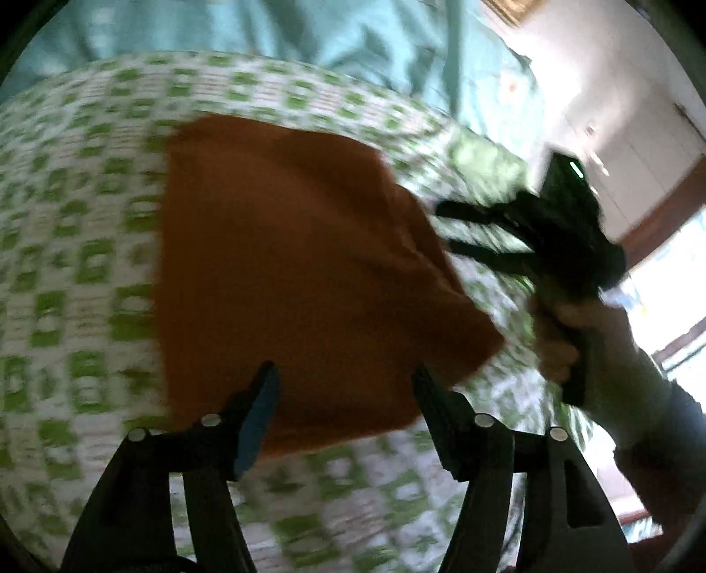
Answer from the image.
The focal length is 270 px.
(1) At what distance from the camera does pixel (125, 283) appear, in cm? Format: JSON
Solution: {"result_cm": 15.0}
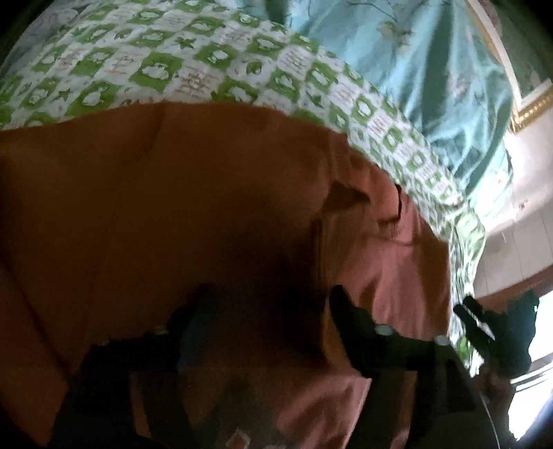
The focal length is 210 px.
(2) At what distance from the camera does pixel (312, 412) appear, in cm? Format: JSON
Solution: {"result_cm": 11.8}
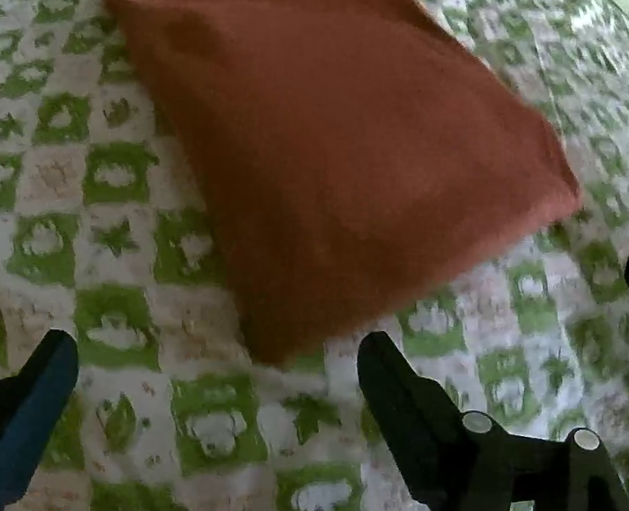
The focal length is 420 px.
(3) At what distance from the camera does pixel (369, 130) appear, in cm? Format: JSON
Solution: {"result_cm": 21.6}
